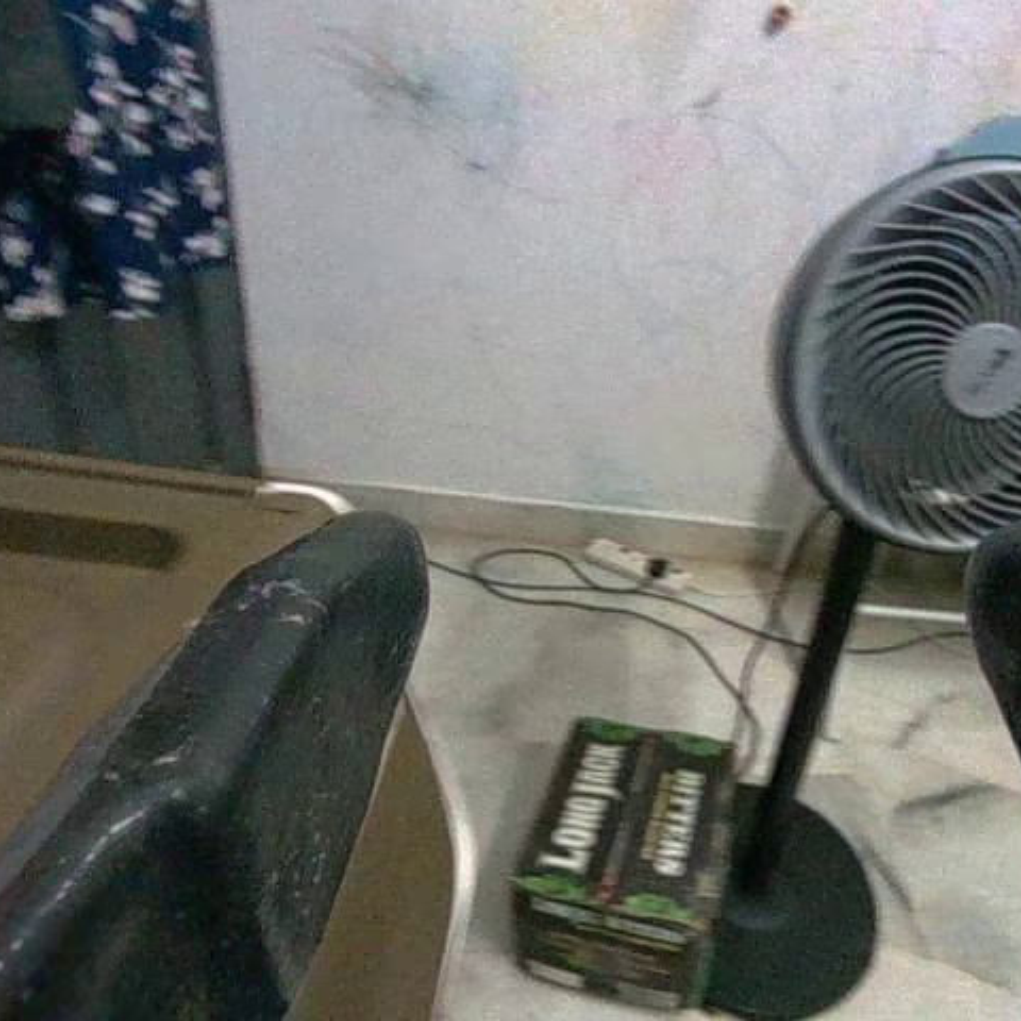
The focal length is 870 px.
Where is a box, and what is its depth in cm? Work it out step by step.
Location: (620, 877)
Opposite edges: (527, 844), (723, 880)
Size in the image = √((723 - 527)² + (880 - 844)²) = 199 px
Real size ≈ 19.0 cm
Depth = focal length × real size / size in the image = 870 × 19.0 / 199 = 83.1 cm
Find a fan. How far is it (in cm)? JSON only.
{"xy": [968, 349], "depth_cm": 54.5}
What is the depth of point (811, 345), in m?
0.541
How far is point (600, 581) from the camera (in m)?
1.381
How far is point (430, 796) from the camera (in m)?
0.335
